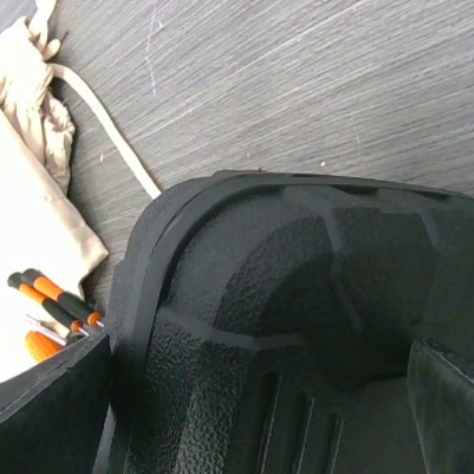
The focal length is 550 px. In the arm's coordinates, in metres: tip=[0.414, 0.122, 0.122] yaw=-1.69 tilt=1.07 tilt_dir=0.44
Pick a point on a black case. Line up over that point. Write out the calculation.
Black case: pixel (276, 297)
Going straight down, the gripper lands at: (259, 348)
Offset right in the picture ≈ 0.027 m
Offset up in the picture ≈ 0.015 m
Picture right, in the arm's axes = (cos(yaw), sin(yaw)) = (cos(-1.69), sin(-1.69)) = (-0.119, -0.993)
Picture up, in the arm's axes = (-sin(yaw), cos(yaw)) = (0.993, -0.119)
Move = offset right × picture right + offset up × picture up = 0.027 × (-0.119, -0.993) + 0.015 × (0.993, -0.119) = (0.012, -0.029) m
Target = tip + move = (0.414, 0.122) + (0.012, -0.029) = (0.426, 0.093) m
Distance to move = √(0.012² + (-0.029)²) = 0.031 m
Lined up before moving (within 0.02 m)? 0.031 ≥ 0.02, so no
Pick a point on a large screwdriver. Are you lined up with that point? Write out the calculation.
Large screwdriver: pixel (47, 304)
Going straight down, the gripper lands at: (259, 348)
Offset right in the picture ≈ -0.340 m
Offset up in the picture ≈ -0.010 m (measured parallel to the ground, though from here the point appears above the landing spot)
Picture right, in the arm's axes = (cos(yaw), sin(yaw)) = (cos(-1.69), sin(-1.69)) = (-0.119, -0.993)
Picture up, in the arm's axes = (-sin(yaw), cos(yaw)) = (0.993, -0.119)
Move = offset right × picture right + offset up × picture up = -0.340 × (-0.119, -0.993) + (-0.010) × (0.993, -0.119) = (0.031, 0.339) m
Target = tip + move = (0.414, 0.122) + (0.031, 0.339) = (0.445, 0.461) m
Distance to move = √(0.031² + 0.339²) = 0.340 m
Lined up (within 0.02 m)? 0.340 ≥ 0.02, so no
